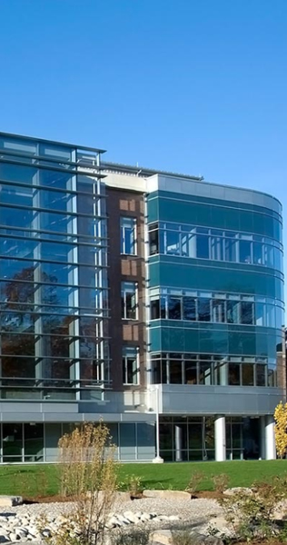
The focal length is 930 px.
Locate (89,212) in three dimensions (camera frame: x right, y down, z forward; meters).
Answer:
(-2.92, -3.27, 50.53)

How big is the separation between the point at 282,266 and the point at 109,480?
46.5m

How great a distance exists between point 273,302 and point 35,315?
1705 cm

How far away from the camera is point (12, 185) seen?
47125 millimetres

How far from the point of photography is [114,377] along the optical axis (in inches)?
2055

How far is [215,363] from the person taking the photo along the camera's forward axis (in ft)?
178

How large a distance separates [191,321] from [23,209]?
12.1 meters

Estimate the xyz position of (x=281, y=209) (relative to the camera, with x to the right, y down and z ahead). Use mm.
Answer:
(8916, -4090, 60531)

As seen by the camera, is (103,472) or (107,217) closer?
(103,472)

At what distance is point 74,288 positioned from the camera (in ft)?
160

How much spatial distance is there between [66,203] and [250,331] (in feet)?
46.4

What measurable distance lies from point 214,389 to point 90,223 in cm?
1230

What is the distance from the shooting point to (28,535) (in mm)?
15938

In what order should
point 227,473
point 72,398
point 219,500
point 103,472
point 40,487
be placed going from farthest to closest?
point 72,398 > point 227,473 > point 40,487 > point 219,500 > point 103,472

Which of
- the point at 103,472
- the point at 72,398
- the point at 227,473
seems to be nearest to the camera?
the point at 103,472

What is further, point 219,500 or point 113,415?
point 113,415

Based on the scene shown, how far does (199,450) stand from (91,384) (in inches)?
373

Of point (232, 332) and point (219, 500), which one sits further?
point (232, 332)

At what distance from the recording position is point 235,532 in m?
15.0

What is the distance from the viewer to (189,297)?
53.2 meters

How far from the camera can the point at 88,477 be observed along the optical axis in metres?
15.0

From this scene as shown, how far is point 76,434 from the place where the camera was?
18.3 m

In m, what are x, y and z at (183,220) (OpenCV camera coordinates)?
(2.34, -3.02, 54.00)
